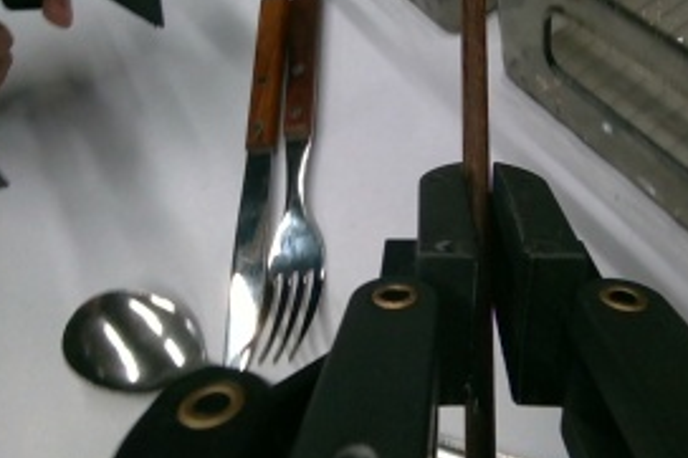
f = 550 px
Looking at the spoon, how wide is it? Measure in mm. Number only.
48
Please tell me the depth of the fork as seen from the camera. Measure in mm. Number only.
221
